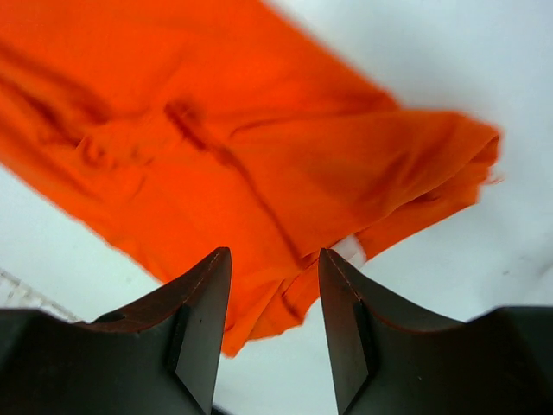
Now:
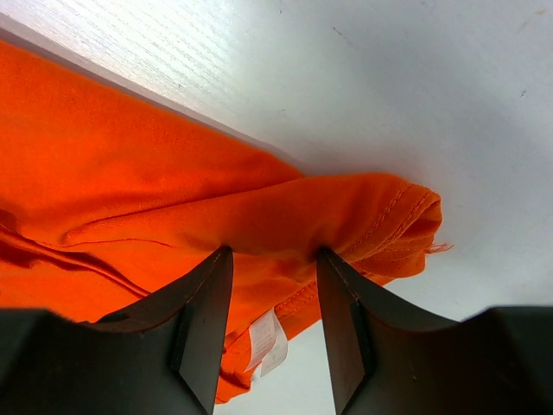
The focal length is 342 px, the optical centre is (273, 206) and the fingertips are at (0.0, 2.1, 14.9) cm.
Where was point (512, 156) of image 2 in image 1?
out of view
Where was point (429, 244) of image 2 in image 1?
[486, 177]
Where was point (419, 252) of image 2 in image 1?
[477, 184]
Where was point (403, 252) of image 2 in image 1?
[465, 183]
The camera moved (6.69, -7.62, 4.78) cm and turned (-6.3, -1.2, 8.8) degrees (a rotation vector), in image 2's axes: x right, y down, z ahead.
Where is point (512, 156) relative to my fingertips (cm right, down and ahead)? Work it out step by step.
In image 1: out of view, so can't triangulate
Depth by eye ≈ 13.0 cm
Right of the camera = (x − centre x) × depth / focal length = (512 − 273) × 13.0 / 342 = 9.1 cm
Down from the camera = (y − centre y) × depth / focal length = (156 − 206) × 13.0 / 342 = -1.9 cm
From the fingertips = (right, down, depth) − fingertips = (9.1, -1.9, 13.0) − (0.0, 2.1, 14.9) = (9.1, -4.0, -1.9) cm
Between the fingers? no
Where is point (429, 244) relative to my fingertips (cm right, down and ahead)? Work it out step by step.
In image 1: (486, 177)
Lens distortion: small
With the camera's turn undone = (486, 177) rotated by (6.3, 1.2, -8.8) degrees = (491, 104)
Parallax in y = 104 − 244 = -140 px
Pixels from centre = 104 − 206 = -102 px
Depth = (focal length × move down − pixels from centre × move ahead) / parallax = (342 × (-7.62) − (-102) × 4.78) / (-140) = (-2606.04 − (-487.56)) / (-140) = -2118.48 / (-140) = 15.1 cm
Right of the camera = (x − centre x) × depth / focal length = (429 − 273) × 15.1 / 342 = 6.9 cm
Down from the camera = (y − centre y) × depth / focal length = (244 − 206) × 15.1 / 342 = 1.7 cm
From the fingertips = (right, down, depth) − fingertips = (6.9, 1.7, 15.1) − (0.0, 2.1, 14.9) = (6.9, -0.4, 0.2) cm
Between the fingers? no
